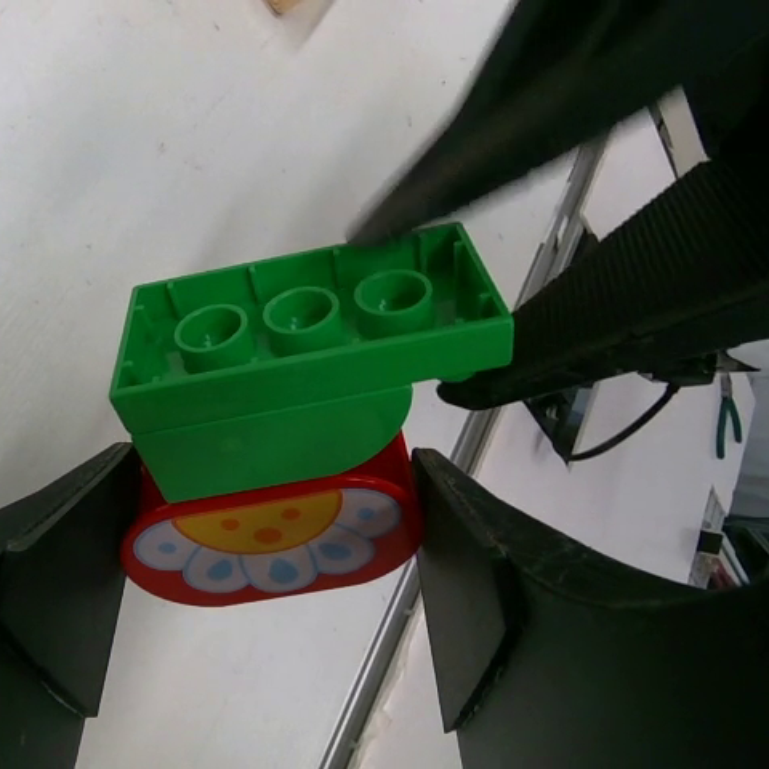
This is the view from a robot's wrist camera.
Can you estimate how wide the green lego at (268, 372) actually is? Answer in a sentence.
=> A gripper closing on the green lego at (268, 372) needs an opening of about 41 mm.
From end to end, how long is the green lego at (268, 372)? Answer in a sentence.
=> In the real world, the longest dimension of the green lego at (268, 372) is about 64 mm.
